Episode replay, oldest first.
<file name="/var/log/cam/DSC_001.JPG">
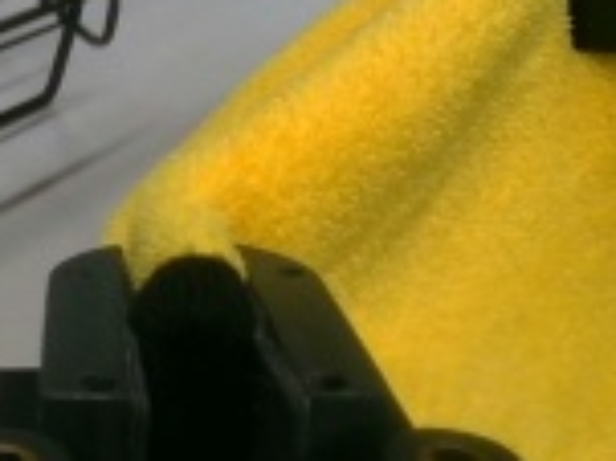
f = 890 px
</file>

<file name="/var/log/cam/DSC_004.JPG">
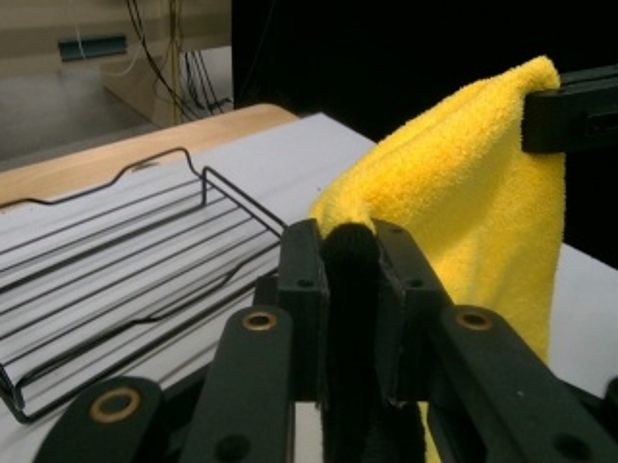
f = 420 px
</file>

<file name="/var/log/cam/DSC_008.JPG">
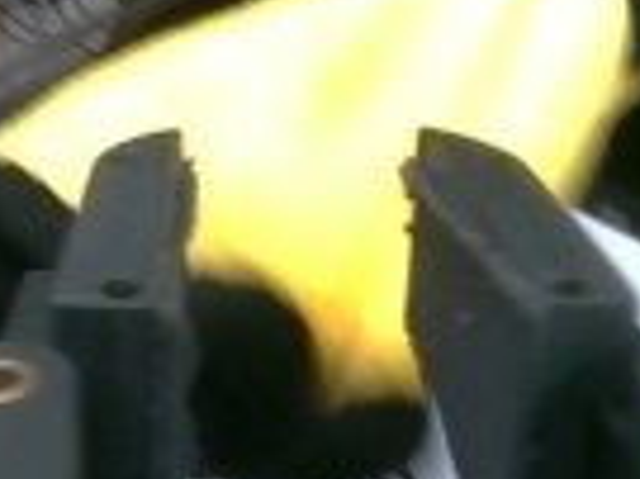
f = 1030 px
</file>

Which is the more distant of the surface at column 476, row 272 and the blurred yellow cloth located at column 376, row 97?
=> blurred yellow cloth located at column 376, row 97
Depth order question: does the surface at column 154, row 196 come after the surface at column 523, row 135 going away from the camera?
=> no
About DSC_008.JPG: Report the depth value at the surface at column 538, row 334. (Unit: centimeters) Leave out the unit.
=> 7.5
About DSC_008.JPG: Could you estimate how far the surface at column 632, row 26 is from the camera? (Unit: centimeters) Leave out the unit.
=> 20.5
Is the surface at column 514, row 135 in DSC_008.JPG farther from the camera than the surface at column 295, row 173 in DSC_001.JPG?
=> yes
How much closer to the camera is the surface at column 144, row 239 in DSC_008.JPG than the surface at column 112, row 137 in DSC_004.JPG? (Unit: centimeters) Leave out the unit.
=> 151.9
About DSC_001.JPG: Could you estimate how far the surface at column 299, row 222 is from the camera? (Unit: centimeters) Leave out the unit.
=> 11.6
